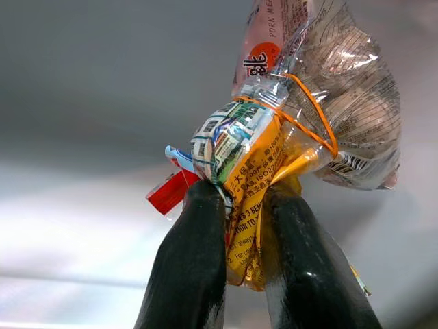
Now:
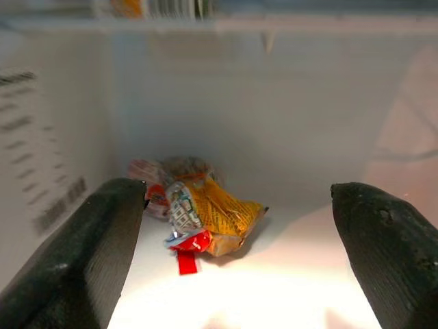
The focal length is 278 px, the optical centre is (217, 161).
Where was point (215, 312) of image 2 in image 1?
out of view
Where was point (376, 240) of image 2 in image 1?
on the gripper
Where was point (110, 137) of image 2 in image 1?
out of view
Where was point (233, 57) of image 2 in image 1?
out of view
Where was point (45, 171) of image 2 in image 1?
out of view
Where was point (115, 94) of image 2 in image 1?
out of view
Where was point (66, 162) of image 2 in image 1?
out of view
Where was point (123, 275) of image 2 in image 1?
on the gripper
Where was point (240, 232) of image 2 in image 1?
moved
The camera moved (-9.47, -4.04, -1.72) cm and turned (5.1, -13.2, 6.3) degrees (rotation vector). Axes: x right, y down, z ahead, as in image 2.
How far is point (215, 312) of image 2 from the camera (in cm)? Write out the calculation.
In image 1: out of view, so can't triangulate
Depth by eye ≈ 19.8 cm
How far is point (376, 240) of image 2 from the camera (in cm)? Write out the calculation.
In image 1: it moves with the camera, so can't triangulate
Depth by eye ≈ 7.2 cm
